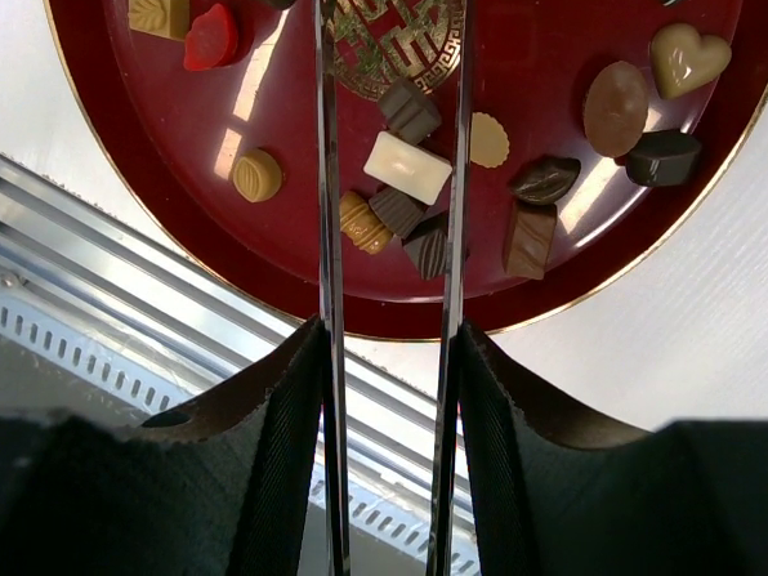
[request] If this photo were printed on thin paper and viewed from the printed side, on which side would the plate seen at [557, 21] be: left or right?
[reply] Right.
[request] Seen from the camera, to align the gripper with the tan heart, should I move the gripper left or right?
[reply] Right.
